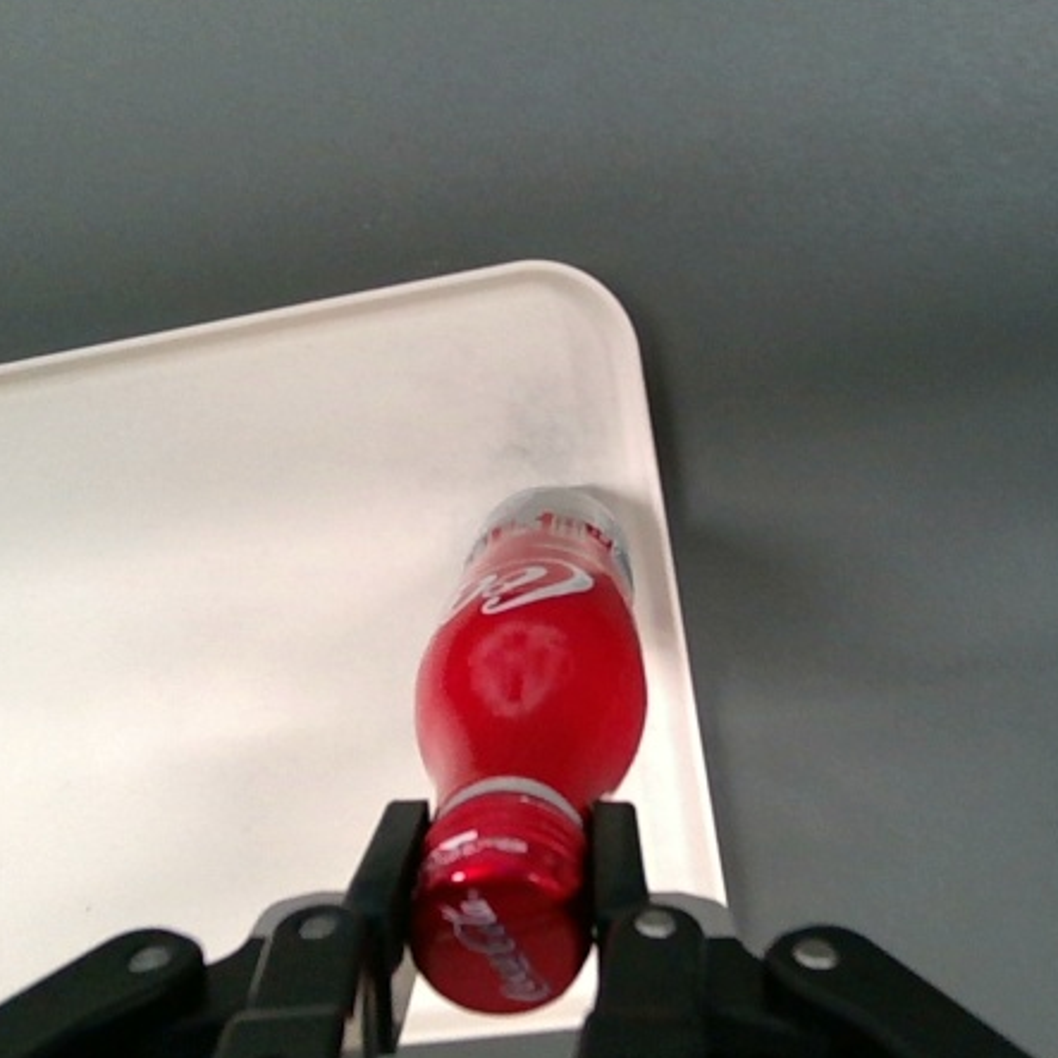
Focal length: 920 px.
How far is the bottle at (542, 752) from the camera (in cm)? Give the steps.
True size ≈ 4.3 cm
Edge pixels: (422, 750), (637, 754)
Apparent size = √((637 − 422)² + (754 − 750)²) = 215 px
Depth = focal length × true size ÷ apparent size = 920 × 4.3 ÷ 215 = 18.4 cm
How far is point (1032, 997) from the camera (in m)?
0.322
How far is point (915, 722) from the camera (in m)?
0.314
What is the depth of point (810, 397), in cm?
30.4
